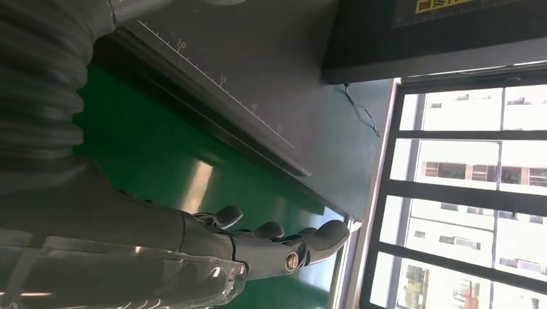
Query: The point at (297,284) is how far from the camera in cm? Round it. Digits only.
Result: 55
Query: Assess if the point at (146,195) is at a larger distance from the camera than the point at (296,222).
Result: no
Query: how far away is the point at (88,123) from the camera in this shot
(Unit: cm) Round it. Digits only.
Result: 24
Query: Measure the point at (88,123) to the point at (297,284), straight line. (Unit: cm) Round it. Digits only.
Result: 46
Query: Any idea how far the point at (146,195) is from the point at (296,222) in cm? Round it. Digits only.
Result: 28
